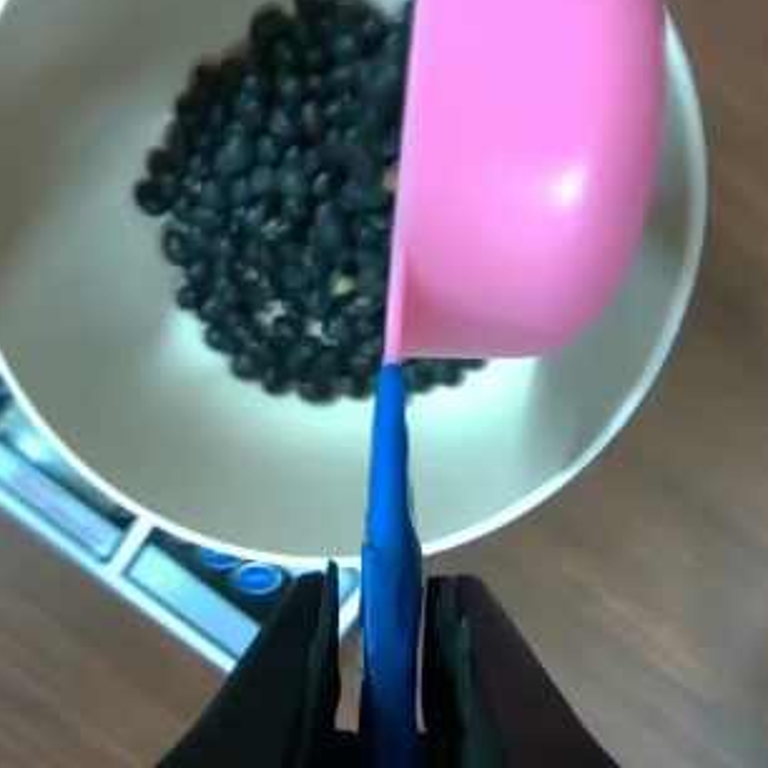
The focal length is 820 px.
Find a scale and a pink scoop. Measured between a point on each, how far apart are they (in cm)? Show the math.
Scale: pixel (209, 593), depth ≈ 27.8 cm
Pink scoop: pixel (533, 129), depth ≈ 10.0 cm
Offset in the image plane ≈ 14.3 cm
Depth offset = 27.8 − 10.0 = 17.8 cm
Straight-line distance = √(offset in the image plane² + depth offset²) = √(14.3² + 17.8²) = 22.8 cm
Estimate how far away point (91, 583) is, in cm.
30.2
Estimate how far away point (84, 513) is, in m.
0.281
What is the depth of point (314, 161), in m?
0.223
